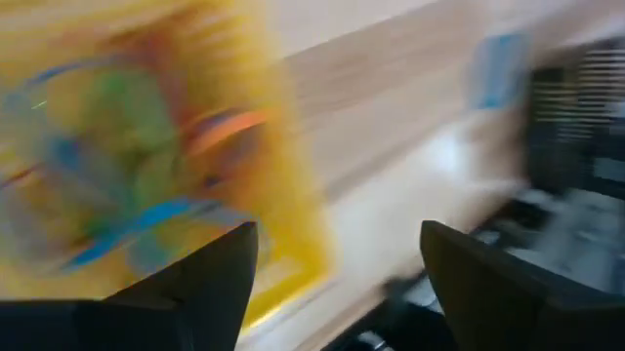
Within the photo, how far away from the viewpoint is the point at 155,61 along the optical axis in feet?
0.473

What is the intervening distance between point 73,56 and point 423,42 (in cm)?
21.9

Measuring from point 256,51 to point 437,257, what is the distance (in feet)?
0.466

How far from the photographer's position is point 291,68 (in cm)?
18.8

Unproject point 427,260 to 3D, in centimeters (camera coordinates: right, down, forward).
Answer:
(3.6, 2.7, 10.2)

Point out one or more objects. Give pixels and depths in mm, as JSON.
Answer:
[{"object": "yellow basket", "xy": [127, 155], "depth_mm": 146}]

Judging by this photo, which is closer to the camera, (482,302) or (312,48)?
(482,302)

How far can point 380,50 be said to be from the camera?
219 mm

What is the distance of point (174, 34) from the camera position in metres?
0.147

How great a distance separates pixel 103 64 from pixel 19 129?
4.1 cm

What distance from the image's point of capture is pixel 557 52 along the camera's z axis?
13.64 inches

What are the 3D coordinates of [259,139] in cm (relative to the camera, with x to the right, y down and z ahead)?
(-3.2, -2.2, 18.1)

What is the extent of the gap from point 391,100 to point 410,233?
0.419 ft

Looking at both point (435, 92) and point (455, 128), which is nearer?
point (435, 92)

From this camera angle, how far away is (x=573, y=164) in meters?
0.377

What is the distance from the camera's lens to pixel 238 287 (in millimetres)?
85

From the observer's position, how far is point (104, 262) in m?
0.155

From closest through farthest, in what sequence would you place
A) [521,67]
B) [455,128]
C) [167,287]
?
[167,287], [455,128], [521,67]
